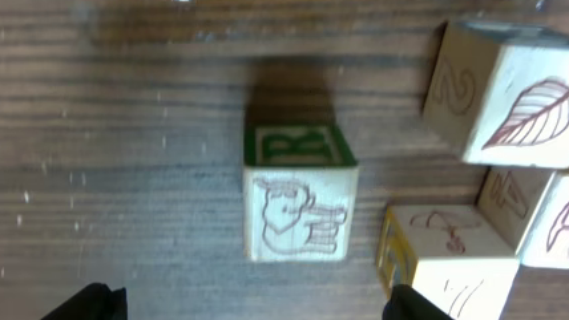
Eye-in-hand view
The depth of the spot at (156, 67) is 12.4 cm.
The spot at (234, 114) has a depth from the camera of 13.4 cm.
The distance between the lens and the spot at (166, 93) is 12.9 cm.
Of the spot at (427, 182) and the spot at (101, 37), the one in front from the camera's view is the spot at (101, 37).
